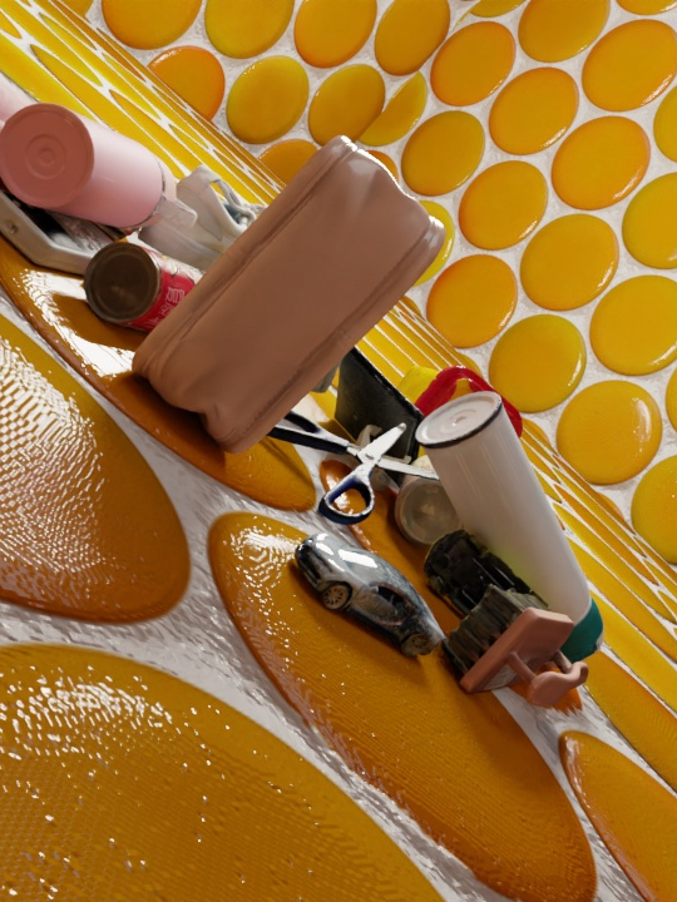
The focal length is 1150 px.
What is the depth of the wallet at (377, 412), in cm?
99.2
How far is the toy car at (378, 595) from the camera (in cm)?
64.8
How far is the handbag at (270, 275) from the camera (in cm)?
76.4
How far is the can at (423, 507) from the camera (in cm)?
93.1
